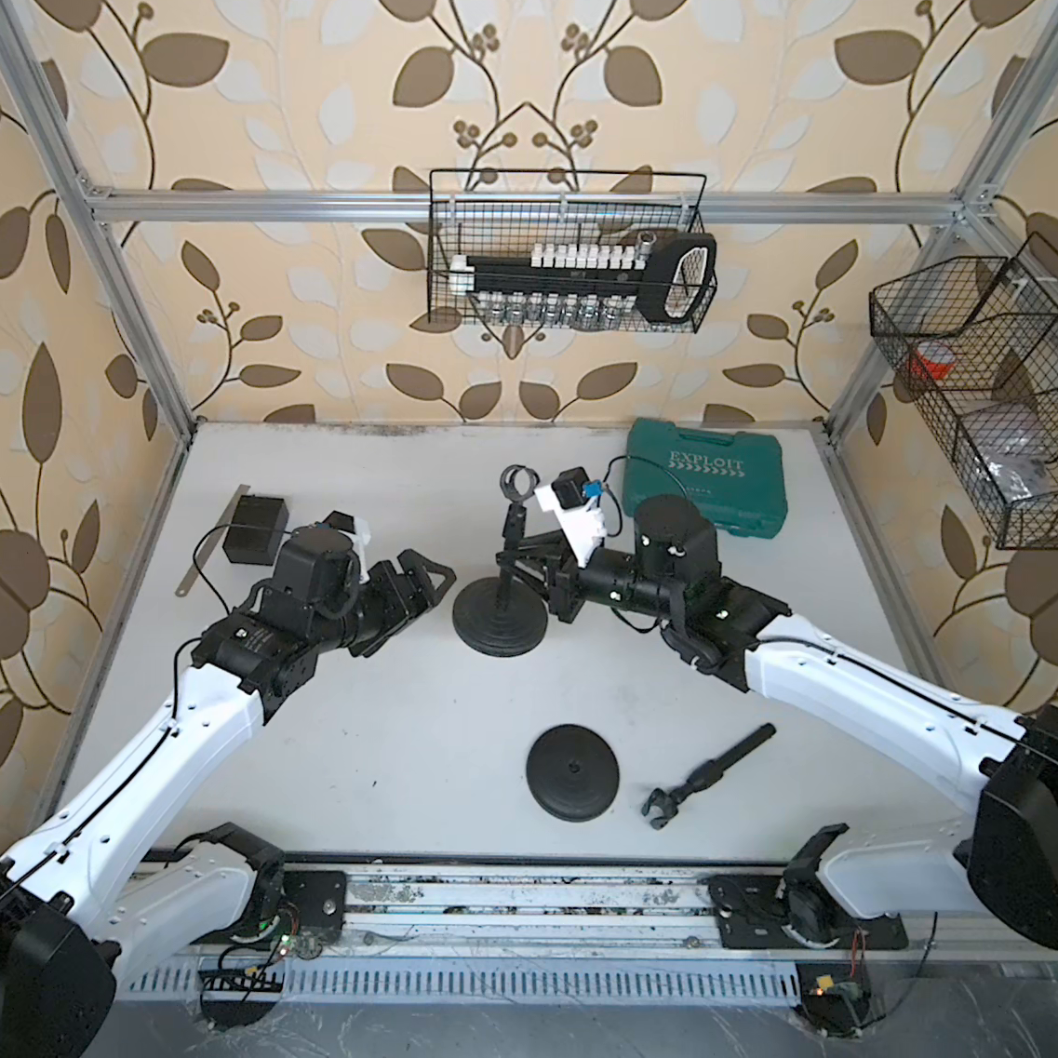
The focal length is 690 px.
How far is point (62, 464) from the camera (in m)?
0.915
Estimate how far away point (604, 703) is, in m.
0.909
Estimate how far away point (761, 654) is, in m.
0.555
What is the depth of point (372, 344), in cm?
113.0
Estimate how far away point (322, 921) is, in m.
0.741
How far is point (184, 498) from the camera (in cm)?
113.1
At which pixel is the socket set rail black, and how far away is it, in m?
(553, 284), 0.860 m
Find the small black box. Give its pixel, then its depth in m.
(255, 517), 1.061 m
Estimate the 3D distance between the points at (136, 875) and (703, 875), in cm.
61.9
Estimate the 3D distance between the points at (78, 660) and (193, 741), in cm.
58.4
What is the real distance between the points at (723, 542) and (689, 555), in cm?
53.0
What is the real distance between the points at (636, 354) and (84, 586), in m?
0.916
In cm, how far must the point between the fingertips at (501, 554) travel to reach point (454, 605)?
9.9
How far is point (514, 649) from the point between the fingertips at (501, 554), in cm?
10.8
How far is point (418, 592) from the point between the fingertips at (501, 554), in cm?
11.0
